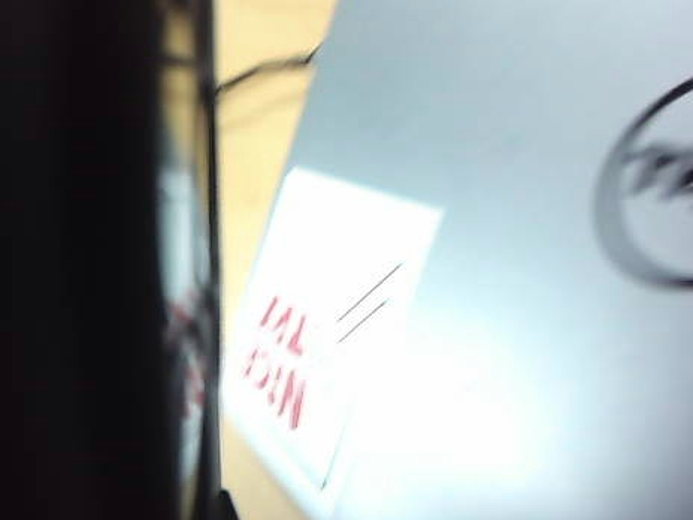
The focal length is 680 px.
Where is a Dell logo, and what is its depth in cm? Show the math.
Position in the image: (654, 208)
Opposite edges: (656, 100), (656, 284)
Size in pixels = 284 - 100 = 184 px
Physical size ≈ 3.6 cm
Depth = focal length × physical size / size in pixels = 680 × 3.6 / 184 = 13.3 cm
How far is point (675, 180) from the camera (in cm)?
12.5
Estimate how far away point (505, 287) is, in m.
0.155
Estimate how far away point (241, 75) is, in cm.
38.5
